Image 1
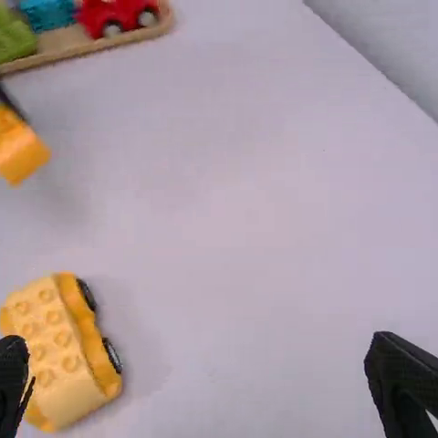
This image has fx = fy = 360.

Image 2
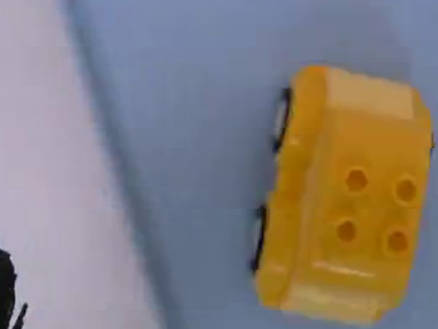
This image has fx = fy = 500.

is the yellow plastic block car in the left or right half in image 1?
left
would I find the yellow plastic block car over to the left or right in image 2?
right
